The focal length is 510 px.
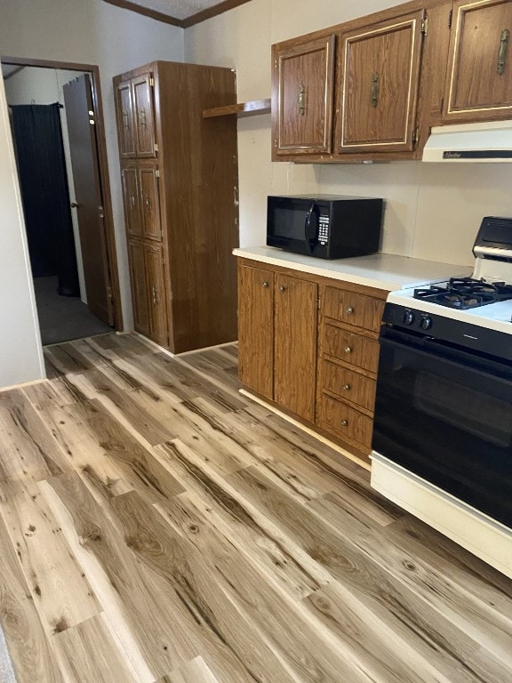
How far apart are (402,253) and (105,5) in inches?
120

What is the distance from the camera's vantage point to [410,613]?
1.74 m

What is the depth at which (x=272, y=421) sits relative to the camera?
304 centimetres

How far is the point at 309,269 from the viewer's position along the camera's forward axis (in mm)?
2555

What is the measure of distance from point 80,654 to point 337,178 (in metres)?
2.70

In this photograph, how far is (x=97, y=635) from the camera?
1.66 meters

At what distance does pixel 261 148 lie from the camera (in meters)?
3.66

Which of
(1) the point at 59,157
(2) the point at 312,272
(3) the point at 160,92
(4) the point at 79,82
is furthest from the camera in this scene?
(1) the point at 59,157

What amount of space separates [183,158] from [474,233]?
216 centimetres

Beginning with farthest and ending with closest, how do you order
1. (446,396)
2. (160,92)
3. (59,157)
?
(59,157) > (160,92) > (446,396)

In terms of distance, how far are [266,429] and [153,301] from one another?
1725mm

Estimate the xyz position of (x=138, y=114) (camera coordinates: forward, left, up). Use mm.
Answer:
(3768, 873, 1684)

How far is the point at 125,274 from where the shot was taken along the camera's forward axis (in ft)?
14.8

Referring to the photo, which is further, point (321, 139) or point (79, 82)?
point (79, 82)

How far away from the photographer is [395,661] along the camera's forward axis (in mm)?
1571

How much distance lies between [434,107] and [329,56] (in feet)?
2.27

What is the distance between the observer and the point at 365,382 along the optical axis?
7.81 ft

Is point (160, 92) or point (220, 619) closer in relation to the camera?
point (220, 619)

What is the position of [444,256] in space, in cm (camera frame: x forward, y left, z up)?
(258, -95, 43)

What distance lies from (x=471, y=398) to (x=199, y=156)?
9.05ft

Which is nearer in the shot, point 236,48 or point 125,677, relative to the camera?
point 125,677

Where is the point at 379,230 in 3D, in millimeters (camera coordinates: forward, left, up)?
(2857, -692, 622)

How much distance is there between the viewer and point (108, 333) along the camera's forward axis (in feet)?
15.2
